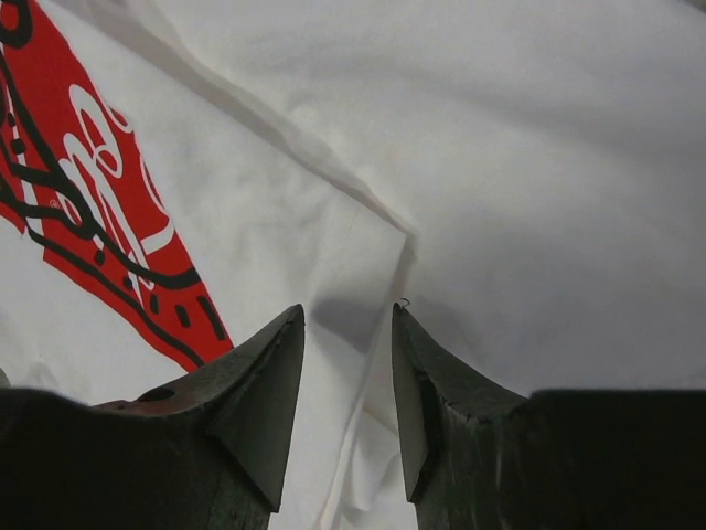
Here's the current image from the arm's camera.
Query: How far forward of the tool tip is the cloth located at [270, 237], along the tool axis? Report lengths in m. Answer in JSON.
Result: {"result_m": 0.04}
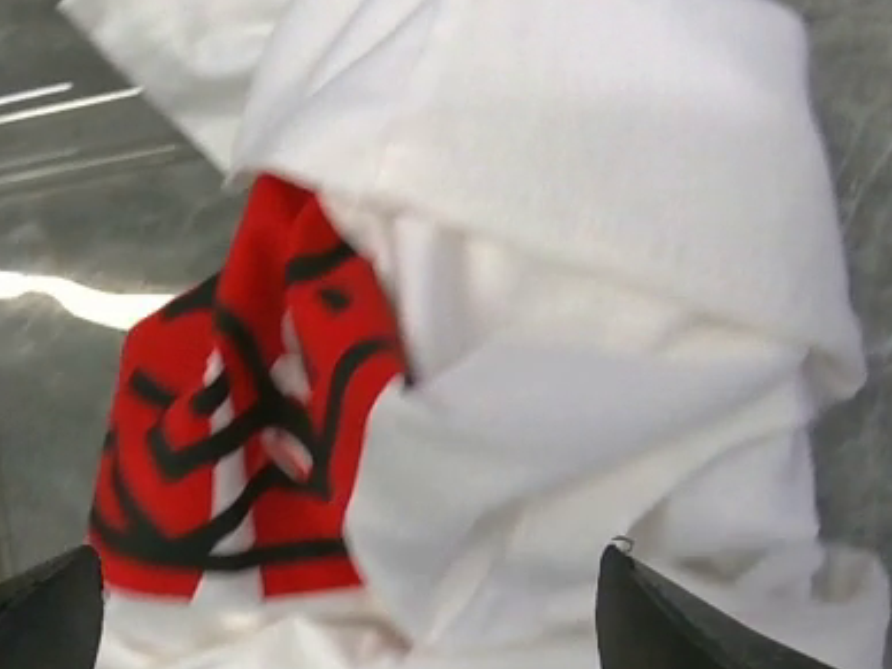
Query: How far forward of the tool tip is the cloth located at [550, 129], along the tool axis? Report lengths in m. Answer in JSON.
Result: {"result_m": 0.10}
